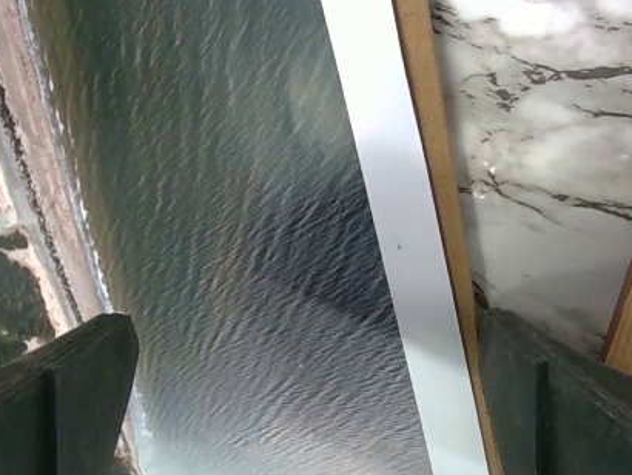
The spot at column 497, row 60 and the spot at column 265, row 346: distance?
[A] 0.05 metres
[B] 0.11 metres
[C] 0.07 metres
[D] 0.15 metres
=> B
Tell me if the spot at column 342, row 48 is farther away than the spot at column 265, row 346.
[A] Yes
[B] No
=> B
Give me the depth of the spot at column 569, row 40.
[A] 0.05 metres
[B] 0.12 metres
=> B
